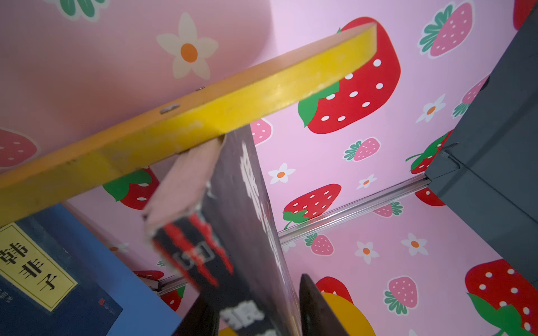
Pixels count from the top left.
Input: After a top-bottom mirror of this image, would the book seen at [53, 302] sit in the left or right half?
Output: Left.
Input: Measuring the book's sideways offset from the gripper along the camera's left-to-right axis, is it negative or positive?
Output: Negative.
